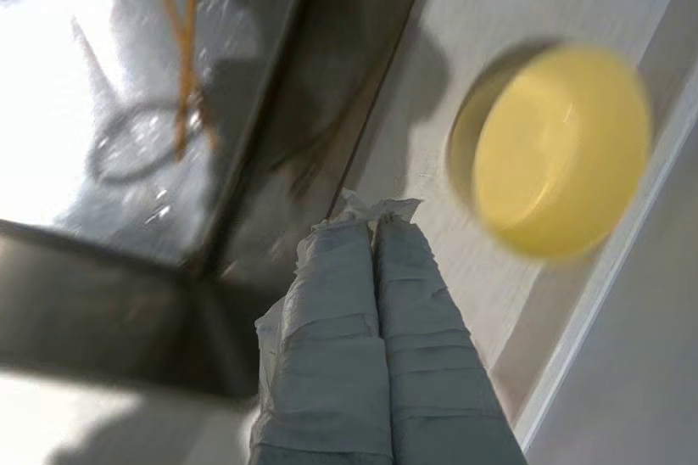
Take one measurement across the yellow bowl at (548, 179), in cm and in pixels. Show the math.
Actual size ≈ 12.1 cm
Edges: (514, 252), (609, 54)
Size in the image = sqrt((609 - 514)^2 + (252 - 54)^2) = 220 px
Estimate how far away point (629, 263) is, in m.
0.35
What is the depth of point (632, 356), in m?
0.35
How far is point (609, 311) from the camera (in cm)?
36.2
